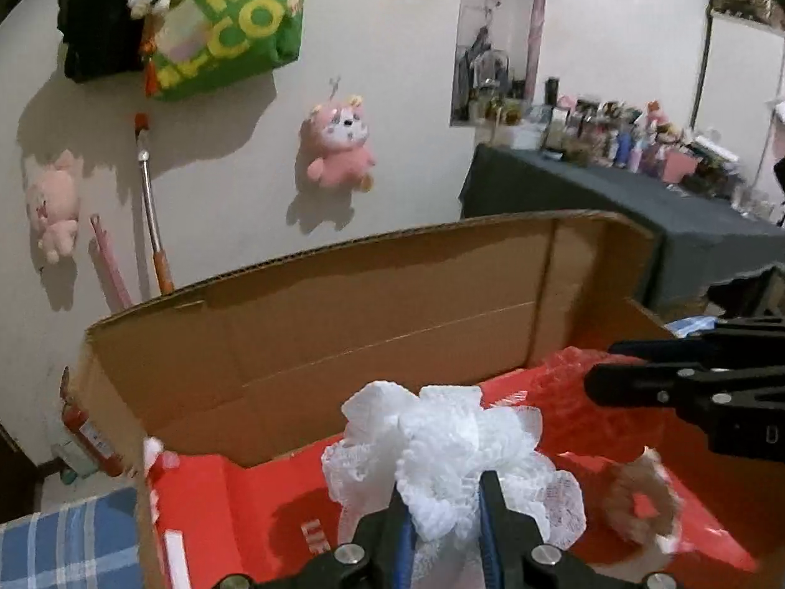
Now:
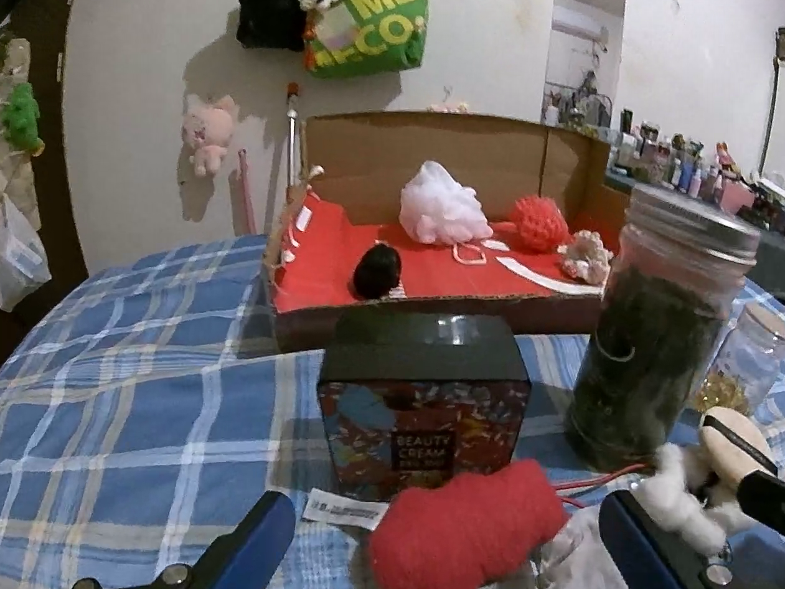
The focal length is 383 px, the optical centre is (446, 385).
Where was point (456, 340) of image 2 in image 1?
out of view
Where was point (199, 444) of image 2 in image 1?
out of view
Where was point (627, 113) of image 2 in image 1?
[553, 82]
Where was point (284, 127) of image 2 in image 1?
[137, 174]
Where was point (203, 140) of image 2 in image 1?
[47, 218]
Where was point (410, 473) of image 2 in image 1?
out of view
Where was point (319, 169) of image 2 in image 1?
[154, 446]
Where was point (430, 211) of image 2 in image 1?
hidden
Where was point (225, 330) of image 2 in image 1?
out of view
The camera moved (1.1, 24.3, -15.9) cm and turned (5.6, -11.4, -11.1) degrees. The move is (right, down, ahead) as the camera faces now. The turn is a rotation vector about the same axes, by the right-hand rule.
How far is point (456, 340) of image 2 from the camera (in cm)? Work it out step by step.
In image 1: out of view, so can't triangulate
Depth by eye ~ 13.2 cm
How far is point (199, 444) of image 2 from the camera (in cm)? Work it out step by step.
In image 1: out of view, so can't triangulate
Depth by eye ~ 16.1 cm
